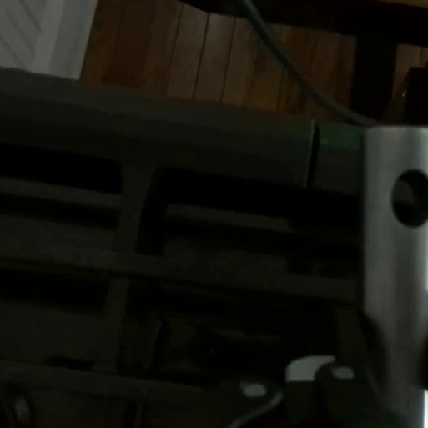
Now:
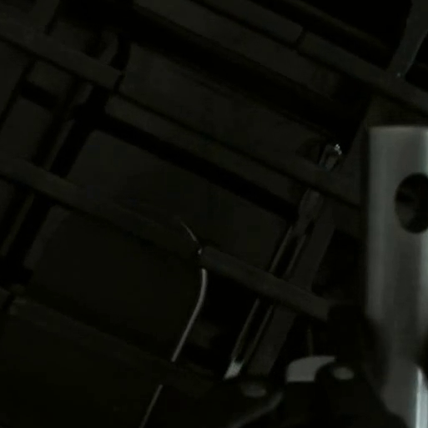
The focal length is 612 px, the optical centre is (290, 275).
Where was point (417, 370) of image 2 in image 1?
moved
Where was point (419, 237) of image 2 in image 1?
moved
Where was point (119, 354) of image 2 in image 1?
out of view
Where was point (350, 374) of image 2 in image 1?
on the gripper
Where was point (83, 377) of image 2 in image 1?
out of view
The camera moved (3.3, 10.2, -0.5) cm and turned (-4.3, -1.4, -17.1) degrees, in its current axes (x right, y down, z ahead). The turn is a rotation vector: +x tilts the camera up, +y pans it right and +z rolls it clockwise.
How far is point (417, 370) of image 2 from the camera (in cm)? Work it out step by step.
In image 1: it moved, so can't triangulate
Depth by eye ≈ 16.4 cm
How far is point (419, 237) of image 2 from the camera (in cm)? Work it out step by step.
In image 1: it moved, so can't triangulate
Depth by eye ≈ 16.2 cm
